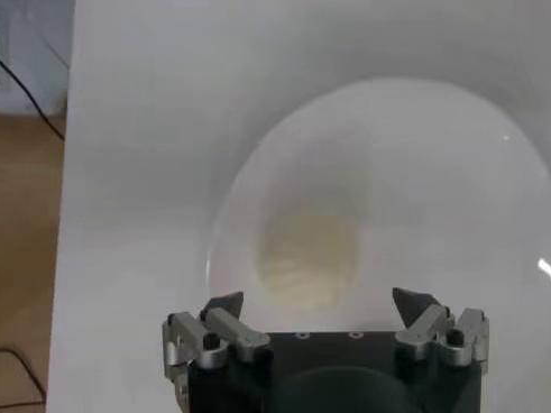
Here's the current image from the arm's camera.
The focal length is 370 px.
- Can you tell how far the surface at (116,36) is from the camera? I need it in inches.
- Roughly 10.7 inches from the viewpoint.
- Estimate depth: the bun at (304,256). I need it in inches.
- Depth: 11.7 inches.
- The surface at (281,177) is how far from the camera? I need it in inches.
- That's 11.2 inches.
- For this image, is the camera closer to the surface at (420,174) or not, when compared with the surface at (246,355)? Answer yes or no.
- no
